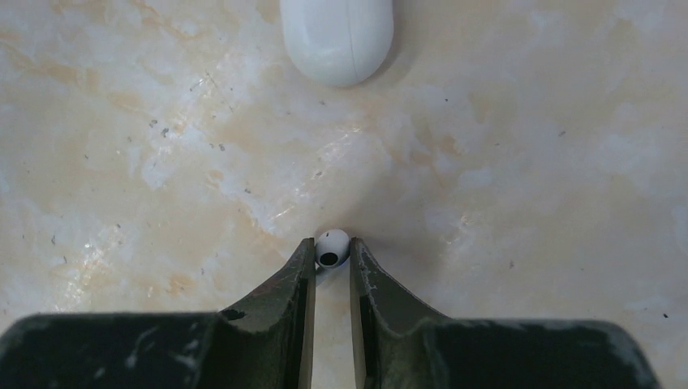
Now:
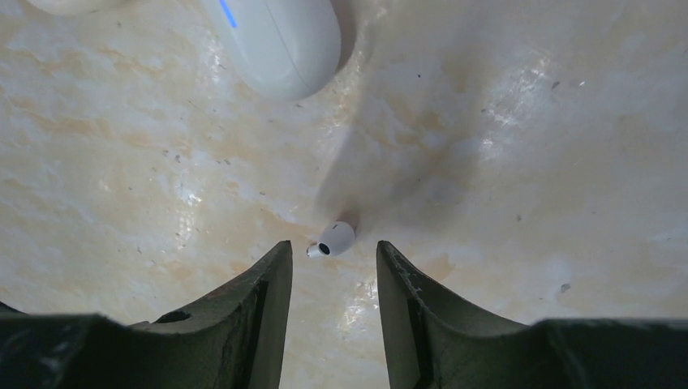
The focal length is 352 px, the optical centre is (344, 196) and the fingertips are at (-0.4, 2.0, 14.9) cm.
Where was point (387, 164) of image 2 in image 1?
[394, 181]
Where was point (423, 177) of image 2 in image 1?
[427, 202]
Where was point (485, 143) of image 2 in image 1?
[493, 178]
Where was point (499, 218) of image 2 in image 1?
[492, 262]
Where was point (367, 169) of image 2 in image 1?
[372, 184]
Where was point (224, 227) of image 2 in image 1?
[183, 225]
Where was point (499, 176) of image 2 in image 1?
[500, 214]
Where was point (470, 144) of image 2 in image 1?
[479, 176]
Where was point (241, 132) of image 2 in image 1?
[251, 118]
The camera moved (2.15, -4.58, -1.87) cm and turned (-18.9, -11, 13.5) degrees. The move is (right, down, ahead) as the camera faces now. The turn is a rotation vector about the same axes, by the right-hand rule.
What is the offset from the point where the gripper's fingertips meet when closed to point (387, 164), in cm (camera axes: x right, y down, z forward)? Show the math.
In image 1: (394, 181)
Lens distortion: small
Corrected for the turn = (394, 181) rotated by (18.9, 11, -13.5) degrees = (452, 33)
Parallax in y = 33 - 164 = -131 px
Pixels from centre = 33 - 196 = -163 px
Depth = (focal length × move down - pixels from centre × move ahead) / parallax = (352 × (-4.58) - (-163) × (-1.87)) / (-131) = (-1612.16 - 304.81) / (-131) = -1916.97 / (-131) = 14.6 cm
Right of the camera = (x - centre x) × depth / focal length = (387 - 344) × 14.6 / 352 = 1.8 cm
Down from the camera = (y - centre y) × depth / focal length = (164 - 196) × 14.6 / 352 = -1.3 cm
Offset = (right, down, depth) - fingertips = (1.8, -1.3, 14.6) - (-0.4, 2.0, 14.9) = (2.2, -3.3, -0.3) cm
If I closed now, would that point be between the fingertips? no
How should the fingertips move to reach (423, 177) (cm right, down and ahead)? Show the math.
In image 1: (427, 202)
Lens distortion: small
Corrected for the turn = (427, 202) rotated by (18.9, 11, -13.5) degrees = (495, 47)
Parallax in y = 47 - 177 = -130 px
Pixels from centre = 47 - 196 = -149 px
Depth = (focal length × move down - pixels from centre × move ahead) / parallax = (352 × (-4.58) - (-149) × (-1.87)) / (-130) = (-1612.16 - 278.63) / (-130) = -1890.79 / (-130) = 14.5 cm
Right of the camera = (x - centre x) × depth / focal length = (423 - 344) × 14.5 / 352 = 3.3 cm
Down from the camera = (y - centre y) × depth / focal length = (177 - 196) × 14.5 / 352 = -0.8 cm
Offset = (right, down, depth) - fingertips = (3.3, -0.8, 14.5) - (-0.4, 2.0, 14.9) = (3.7, -2.8, -0.4) cm
If I closed now, would that point be between the fingertips? no
